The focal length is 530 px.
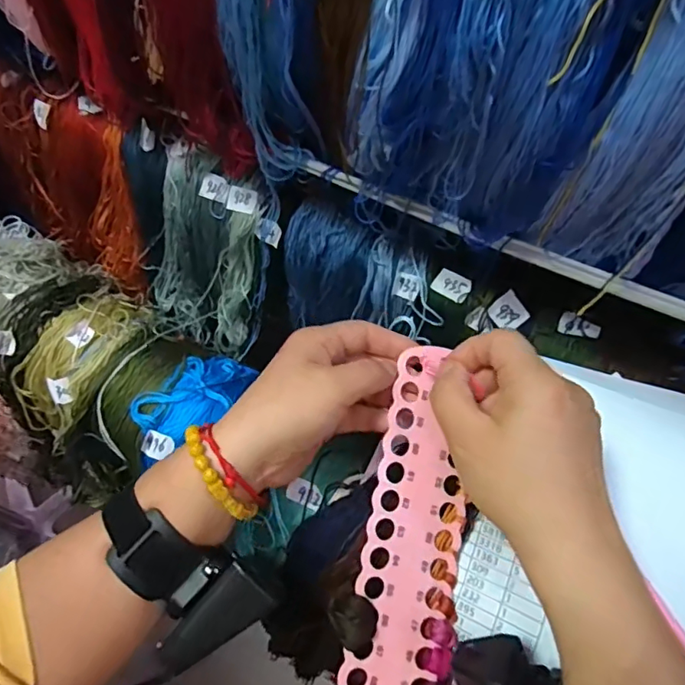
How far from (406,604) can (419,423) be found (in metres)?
0.100

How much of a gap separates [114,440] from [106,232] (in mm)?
239

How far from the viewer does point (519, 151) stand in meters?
0.253

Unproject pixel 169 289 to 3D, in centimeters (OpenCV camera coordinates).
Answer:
(-18.2, -5.6, 52.9)

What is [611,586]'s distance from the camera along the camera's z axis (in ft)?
0.765

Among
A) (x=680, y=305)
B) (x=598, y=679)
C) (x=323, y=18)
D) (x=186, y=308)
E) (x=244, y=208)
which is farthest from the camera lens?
(x=186, y=308)

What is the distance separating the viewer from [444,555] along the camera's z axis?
1.034 feet

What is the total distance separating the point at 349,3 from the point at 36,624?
333 mm

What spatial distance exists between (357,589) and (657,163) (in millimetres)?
251

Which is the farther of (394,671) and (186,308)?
(186,308)

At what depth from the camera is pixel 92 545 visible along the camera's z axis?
26.2 centimetres

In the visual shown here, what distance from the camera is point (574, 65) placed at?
0.721 feet

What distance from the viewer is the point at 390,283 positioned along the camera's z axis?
391 mm

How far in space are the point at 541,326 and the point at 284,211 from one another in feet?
0.659

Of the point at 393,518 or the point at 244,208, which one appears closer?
the point at 393,518

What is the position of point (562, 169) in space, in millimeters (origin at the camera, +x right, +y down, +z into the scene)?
(98, -80, 254)

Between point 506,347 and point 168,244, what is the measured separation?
0.334 meters

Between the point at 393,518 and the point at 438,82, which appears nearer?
the point at 438,82

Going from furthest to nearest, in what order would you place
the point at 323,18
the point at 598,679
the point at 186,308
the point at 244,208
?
the point at 186,308 > the point at 244,208 > the point at 323,18 > the point at 598,679

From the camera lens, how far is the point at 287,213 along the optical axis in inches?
15.79

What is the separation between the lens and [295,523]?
1.091 ft

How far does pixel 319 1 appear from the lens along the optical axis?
0.836 ft

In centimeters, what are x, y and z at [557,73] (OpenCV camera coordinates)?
(8.4, -10.9, 22.2)
